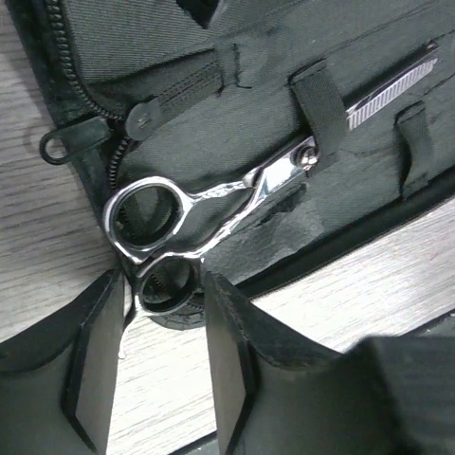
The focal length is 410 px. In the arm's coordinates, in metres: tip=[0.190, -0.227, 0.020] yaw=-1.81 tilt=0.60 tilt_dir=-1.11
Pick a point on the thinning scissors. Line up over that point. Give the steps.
Thinning scissors: pixel (294, 160)
Going straight down, the gripper lands at: (158, 276)
Offset right in the image ≈ 0.052 m
Offset up in the image ≈ 0.039 m
Image right, in the arm's axes = (cos(yaw), sin(yaw)) = (cos(-1.81), sin(-1.81)) = (-0.237, -0.972)
Image up, in the arm's axes = (-sin(yaw), cos(yaw)) = (0.972, -0.237)
Move = offset right × image right + offset up × image up = 0.052 × (-0.237, -0.972) + 0.039 × (0.972, -0.237) = (0.026, -0.060) m
Target = tip + move = (0.190, -0.227) + (0.026, -0.060) = (0.216, -0.287) m
Length of the move = √(0.026² + (-0.060)²) = 0.065 m
Lined up already (within 0.02 m)? 0.065 ≥ 0.02, so no
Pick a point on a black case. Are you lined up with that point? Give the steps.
Black case: pixel (173, 103)
Going straight down, the gripper lands at: (158, 276)
Offset right in the image ≈ 0.002 m
Offset up in the image ≈ 0.063 m
Image right, in the arm's axes = (cos(yaw), sin(yaw)) = (cos(-1.81), sin(-1.81)) = (-0.237, -0.972)
Image up, in the arm's axes = (-sin(yaw), cos(yaw)) = (0.972, -0.237)
Move = offset right × image right + offset up × image up = 0.002 × (-0.237, -0.972) + 0.063 × (0.972, -0.237) = (0.061, -0.017) m
Target = tip + move = (0.190, -0.227) + (0.061, -0.017) = (0.251, -0.244) m
Length of the move = √(0.061² + (-0.017)²) = 0.063 m
Lined up (within 0.02 m)? 0.063 ≥ 0.02, so no
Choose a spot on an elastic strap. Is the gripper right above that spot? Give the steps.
Elastic strap: pixel (410, 120)
Going straight down, the gripper lands at: (158, 276)
Offset right in the image ≈ 0.114 m
Offset up in the image ≈ 0.046 m
Image right, in the arm's axes = (cos(yaw), sin(yaw)) = (cos(-1.81), sin(-1.81)) = (-0.237, -0.972)
Image up, in the arm's axes = (-sin(yaw), cos(yaw)) = (0.972, -0.237)
Move = offset right × image right + offset up × image up = 0.114 × (-0.237, -0.972) + 0.046 × (0.972, -0.237) = (0.018, -0.122) m
Target = tip + move = (0.190, -0.227) + (0.018, -0.122) = (0.208, -0.349) m
Length of the move = √(0.018² + (-0.122)²) = 0.123 m
Lined up (within 0.02 m)? 0.123 ≥ 0.02, so no
